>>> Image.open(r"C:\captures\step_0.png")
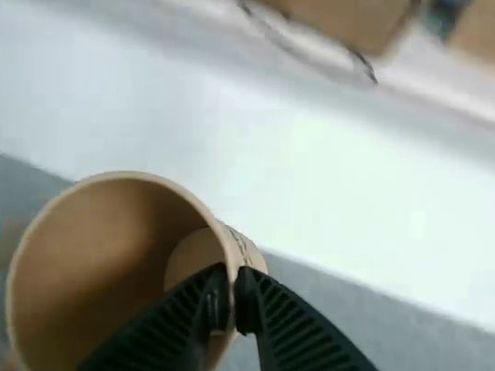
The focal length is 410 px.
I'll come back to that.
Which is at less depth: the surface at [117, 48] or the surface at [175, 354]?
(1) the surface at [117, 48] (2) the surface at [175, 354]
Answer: (2)
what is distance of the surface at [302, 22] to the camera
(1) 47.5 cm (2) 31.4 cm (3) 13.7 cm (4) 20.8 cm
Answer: (2)
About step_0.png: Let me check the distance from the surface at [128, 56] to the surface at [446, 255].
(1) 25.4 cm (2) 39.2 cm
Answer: (2)
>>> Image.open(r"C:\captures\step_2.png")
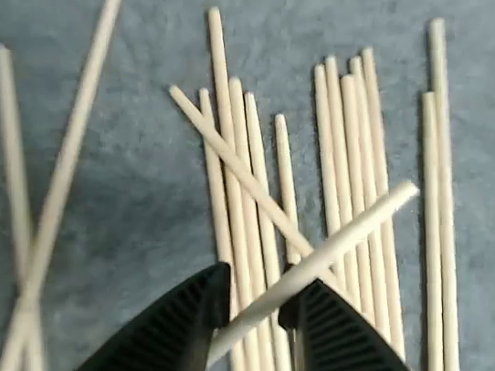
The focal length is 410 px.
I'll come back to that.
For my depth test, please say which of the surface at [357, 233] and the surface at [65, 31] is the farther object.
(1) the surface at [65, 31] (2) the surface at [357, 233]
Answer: (1)
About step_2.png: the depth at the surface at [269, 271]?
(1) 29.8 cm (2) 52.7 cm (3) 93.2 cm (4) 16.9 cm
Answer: (4)
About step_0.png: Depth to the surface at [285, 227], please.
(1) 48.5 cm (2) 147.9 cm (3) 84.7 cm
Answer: (1)
